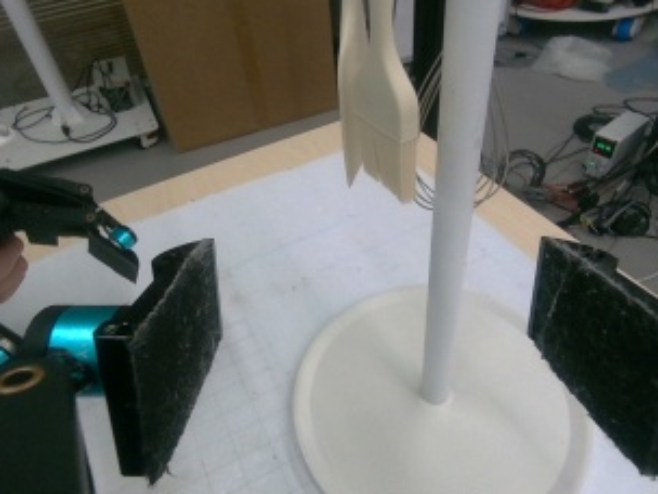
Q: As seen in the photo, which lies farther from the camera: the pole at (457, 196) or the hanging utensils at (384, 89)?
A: the pole
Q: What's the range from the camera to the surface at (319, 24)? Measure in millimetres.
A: 1805 mm
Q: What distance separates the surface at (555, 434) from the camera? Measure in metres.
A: 0.31 m
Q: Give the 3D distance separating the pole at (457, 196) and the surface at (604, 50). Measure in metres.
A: 2.48 m
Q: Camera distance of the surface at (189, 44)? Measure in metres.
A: 1.67 m
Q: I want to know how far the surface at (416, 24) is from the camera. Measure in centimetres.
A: 132 cm
